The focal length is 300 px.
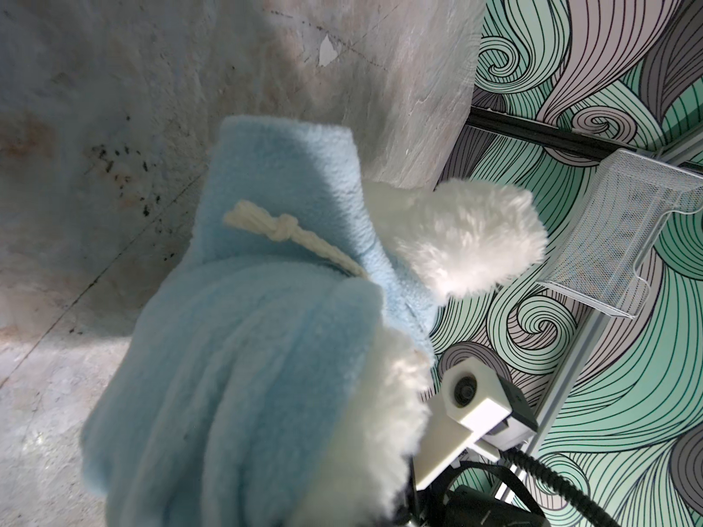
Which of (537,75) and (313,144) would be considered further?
(537,75)

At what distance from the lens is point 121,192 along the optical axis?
109mm

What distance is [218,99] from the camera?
5.18 inches

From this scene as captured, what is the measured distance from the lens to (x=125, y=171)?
107 millimetres

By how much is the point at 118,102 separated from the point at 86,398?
124 mm

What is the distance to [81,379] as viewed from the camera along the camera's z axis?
0.400ft

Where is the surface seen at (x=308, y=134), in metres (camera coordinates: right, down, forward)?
(-0.013, -0.035, 0.087)

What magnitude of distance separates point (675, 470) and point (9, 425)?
97.8 centimetres

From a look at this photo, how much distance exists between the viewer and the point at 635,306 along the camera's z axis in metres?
0.641

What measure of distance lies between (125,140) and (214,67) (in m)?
0.048

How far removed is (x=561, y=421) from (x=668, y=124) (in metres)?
0.580

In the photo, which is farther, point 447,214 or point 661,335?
point 661,335

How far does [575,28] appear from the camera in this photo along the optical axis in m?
0.514

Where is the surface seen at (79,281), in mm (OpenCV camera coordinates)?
(-107, 6, 107)

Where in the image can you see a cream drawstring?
[291,233]

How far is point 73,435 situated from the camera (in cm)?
12.8

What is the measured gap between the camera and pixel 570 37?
0.530 m

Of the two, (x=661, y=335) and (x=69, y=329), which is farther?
(x=661, y=335)
